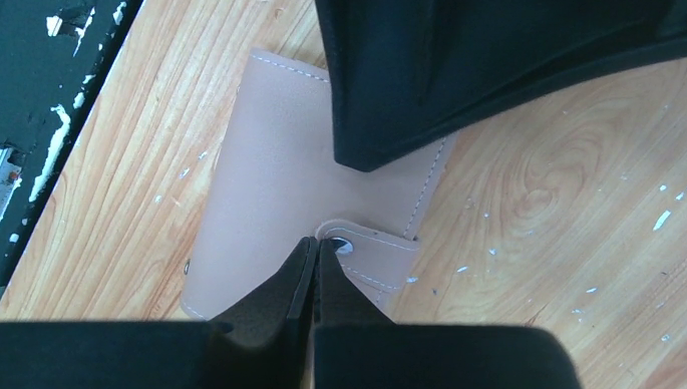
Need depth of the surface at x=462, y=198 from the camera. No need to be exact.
about 0.17 m

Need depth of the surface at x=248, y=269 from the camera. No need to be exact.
about 0.17 m

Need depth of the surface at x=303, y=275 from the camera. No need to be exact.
about 0.11 m

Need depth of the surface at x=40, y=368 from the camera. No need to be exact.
about 0.03 m

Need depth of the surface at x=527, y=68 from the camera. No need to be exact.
about 0.09 m

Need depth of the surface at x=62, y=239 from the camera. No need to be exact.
about 0.18 m

